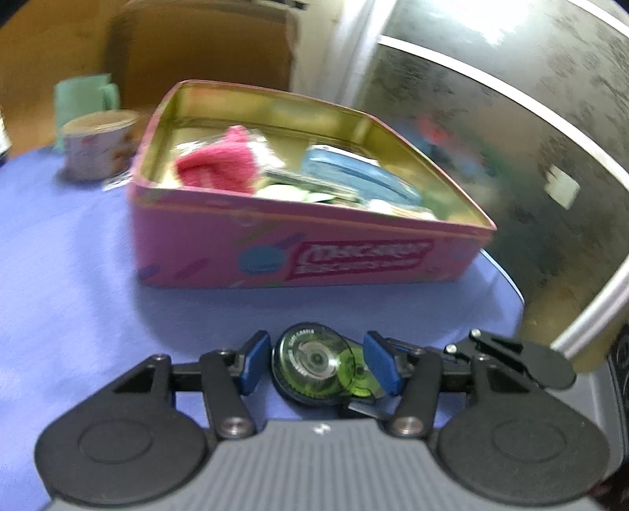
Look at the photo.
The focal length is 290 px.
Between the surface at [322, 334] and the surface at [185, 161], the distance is 6.0 inches.
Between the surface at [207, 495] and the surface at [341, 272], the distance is 6.6 inches.
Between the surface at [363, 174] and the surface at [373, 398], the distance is 9.4 inches.
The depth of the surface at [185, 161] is 7.2 inches.
